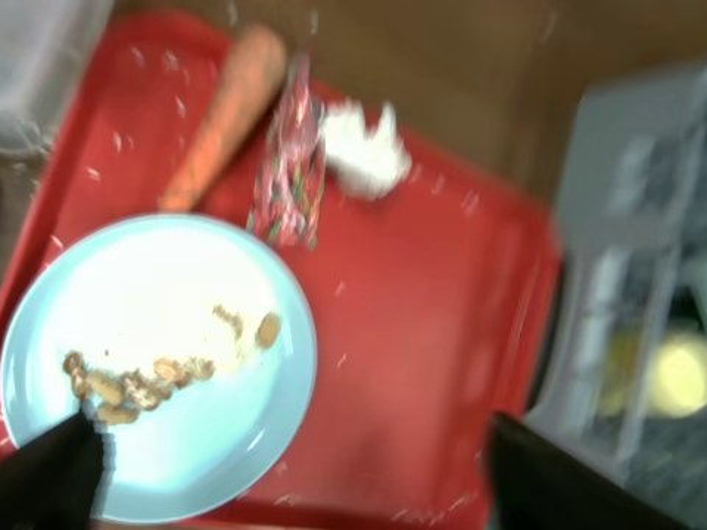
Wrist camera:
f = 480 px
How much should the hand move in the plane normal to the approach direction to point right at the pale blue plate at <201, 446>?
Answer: 6.1cm left, then 16.9cm down
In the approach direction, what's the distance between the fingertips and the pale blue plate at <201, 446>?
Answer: 15.6cm
